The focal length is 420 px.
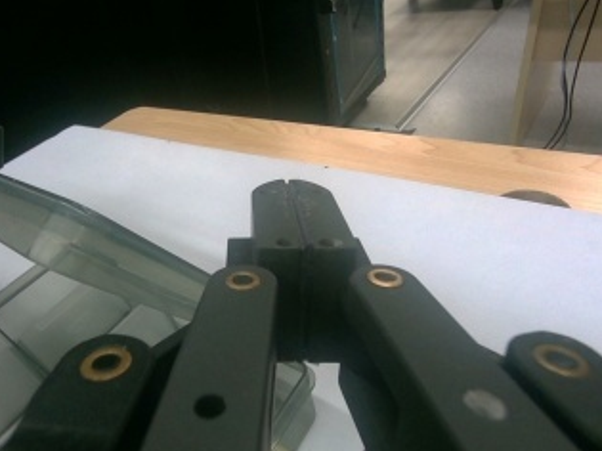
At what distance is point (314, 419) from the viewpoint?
198mm

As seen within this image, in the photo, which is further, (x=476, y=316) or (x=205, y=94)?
(x=205, y=94)

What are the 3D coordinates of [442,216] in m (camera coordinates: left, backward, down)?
(-0.095, -0.292, -0.006)

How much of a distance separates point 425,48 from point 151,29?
1.83m

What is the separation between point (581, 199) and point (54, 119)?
0.89 m

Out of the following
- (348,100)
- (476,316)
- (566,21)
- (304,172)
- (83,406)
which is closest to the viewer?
(83,406)

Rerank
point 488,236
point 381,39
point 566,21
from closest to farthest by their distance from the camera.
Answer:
point 488,236 < point 566,21 < point 381,39

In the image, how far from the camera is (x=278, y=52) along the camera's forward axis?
1.33 m

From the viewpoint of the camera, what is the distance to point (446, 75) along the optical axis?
6.819 ft

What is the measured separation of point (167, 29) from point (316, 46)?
50.9cm

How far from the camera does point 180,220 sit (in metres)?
0.34

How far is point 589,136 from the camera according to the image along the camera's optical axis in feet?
4.97

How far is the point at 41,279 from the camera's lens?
0.804 ft

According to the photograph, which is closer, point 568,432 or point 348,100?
point 568,432

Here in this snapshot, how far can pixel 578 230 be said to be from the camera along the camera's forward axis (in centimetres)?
26.4

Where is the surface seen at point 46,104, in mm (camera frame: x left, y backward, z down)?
(521, -801, -250)

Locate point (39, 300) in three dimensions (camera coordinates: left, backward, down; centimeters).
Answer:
(15.1, -22.5, 4.4)

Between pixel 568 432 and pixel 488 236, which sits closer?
pixel 568 432

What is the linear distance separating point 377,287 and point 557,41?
1440 millimetres

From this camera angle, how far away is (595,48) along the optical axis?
1.17m

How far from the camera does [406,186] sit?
324 millimetres

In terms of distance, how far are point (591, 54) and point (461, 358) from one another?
1431mm

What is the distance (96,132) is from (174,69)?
2.251 ft
